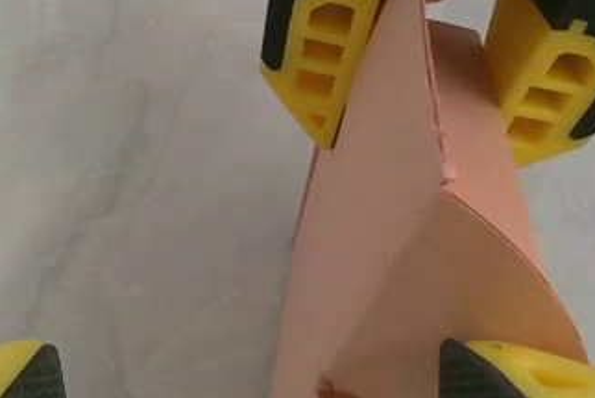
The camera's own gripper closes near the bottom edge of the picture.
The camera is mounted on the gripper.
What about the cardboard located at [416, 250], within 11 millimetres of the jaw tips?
no
